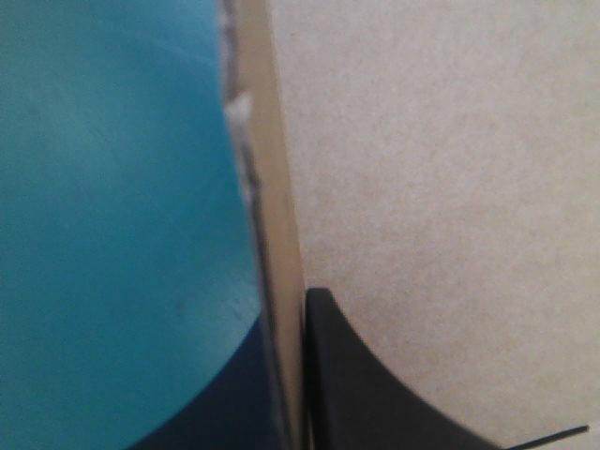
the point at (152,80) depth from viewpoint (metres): 0.250
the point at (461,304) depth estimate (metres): 0.236
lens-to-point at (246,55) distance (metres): 0.239
